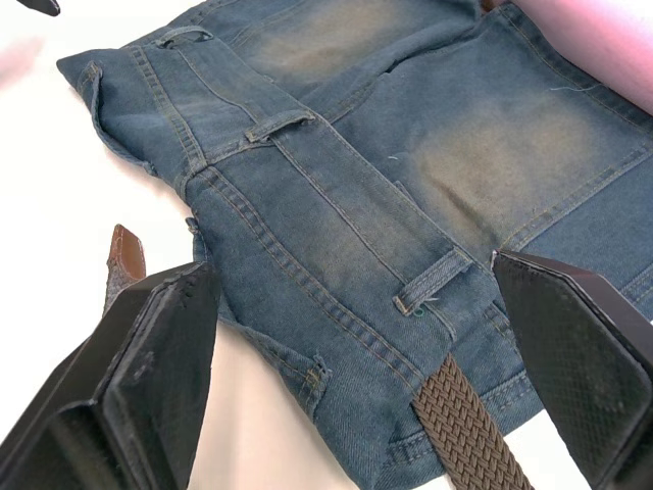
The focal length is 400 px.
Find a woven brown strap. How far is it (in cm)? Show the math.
Position in the image: (472, 449)
Opposite edges: (437, 453), (492, 420)
Size in pixels = sqrt((492 - 437)^2 + (453 - 420)^2) = 64 px
Real size: about 3.1 cm
Distance = focal length * real size / size in pixels = 400 * 3.1 / 64 = 19.4 cm
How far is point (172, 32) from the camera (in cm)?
35.1
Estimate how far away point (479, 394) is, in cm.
20.7
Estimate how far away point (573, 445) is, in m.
0.07
